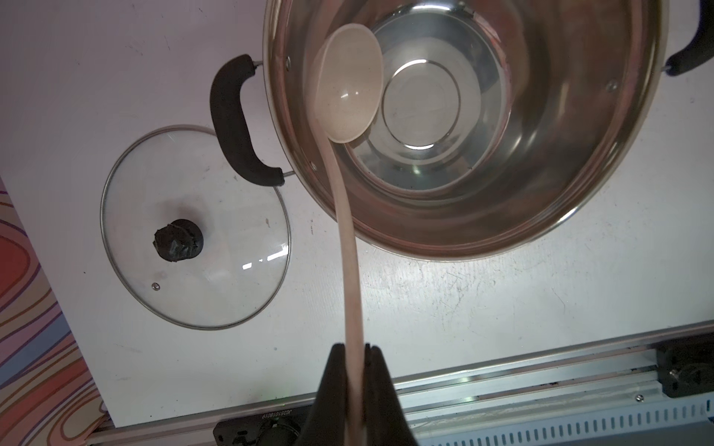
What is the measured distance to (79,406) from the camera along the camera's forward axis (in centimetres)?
39.7

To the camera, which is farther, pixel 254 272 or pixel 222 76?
pixel 254 272

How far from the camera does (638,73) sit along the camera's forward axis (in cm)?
17.5

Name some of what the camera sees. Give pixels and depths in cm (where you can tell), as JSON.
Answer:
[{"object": "steel pot", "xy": [579, 193], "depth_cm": 19.0}, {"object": "glass lid", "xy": [232, 216]}, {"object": "cream-white spoon", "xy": [349, 83], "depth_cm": 21.1}]

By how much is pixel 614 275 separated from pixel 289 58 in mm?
424

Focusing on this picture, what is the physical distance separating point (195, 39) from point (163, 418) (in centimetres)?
50.2

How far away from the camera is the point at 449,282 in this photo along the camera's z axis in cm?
32.0

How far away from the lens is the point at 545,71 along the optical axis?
23.8 centimetres

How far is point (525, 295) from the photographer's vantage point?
0.317m

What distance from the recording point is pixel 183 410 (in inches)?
14.91

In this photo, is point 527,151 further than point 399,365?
No

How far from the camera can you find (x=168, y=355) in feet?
1.184

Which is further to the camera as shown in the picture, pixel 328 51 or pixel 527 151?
pixel 527 151

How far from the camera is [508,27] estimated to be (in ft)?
0.806

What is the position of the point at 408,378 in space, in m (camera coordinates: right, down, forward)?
(0.069, 0.208, 0.349)

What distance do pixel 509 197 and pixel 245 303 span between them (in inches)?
13.27

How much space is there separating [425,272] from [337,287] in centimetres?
11.5

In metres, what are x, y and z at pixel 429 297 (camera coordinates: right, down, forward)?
(0.092, 0.095, 0.325)
